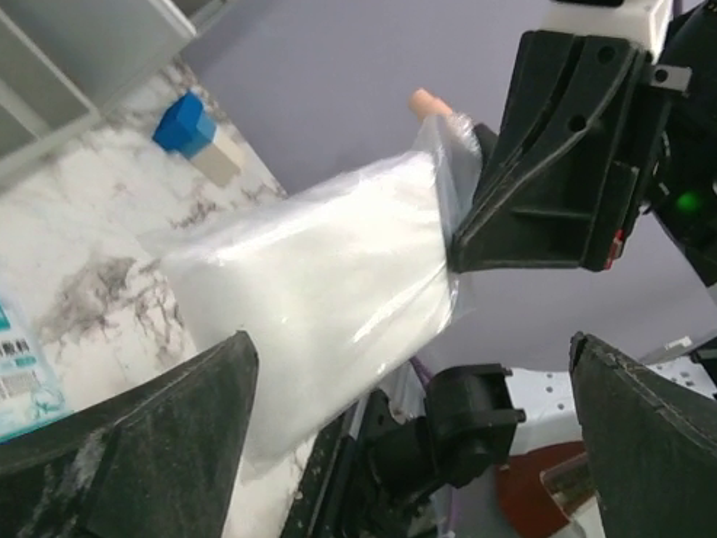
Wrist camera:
Q: Tell me how much farther the gripper must advance to line up with the pale blue packet at (13, 394). (in centimeters)
A: around 6 cm
Q: State whether the pale blue packet at (13, 394) appears left or right of the gripper.
A: left
Q: How far across, left or right, is the white packet at (333, 276) from the jaws? (in centimeters)
A: 2 cm to the left
